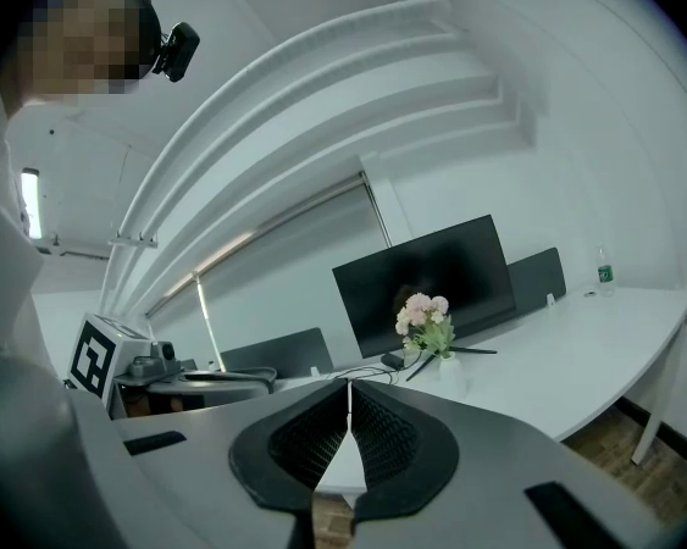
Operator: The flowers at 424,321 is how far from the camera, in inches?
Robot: Maybe 16.3 inches.
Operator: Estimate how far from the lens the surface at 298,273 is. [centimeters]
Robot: Around 113.4 centimeters.
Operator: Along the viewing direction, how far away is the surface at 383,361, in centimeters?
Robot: The depth is 69.4 centimeters.
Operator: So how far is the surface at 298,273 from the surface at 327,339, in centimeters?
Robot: Roughly 44.4 centimeters in a straight line.
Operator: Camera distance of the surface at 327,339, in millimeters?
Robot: Approximately 1069 millimeters.
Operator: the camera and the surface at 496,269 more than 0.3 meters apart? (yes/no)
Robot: Yes.
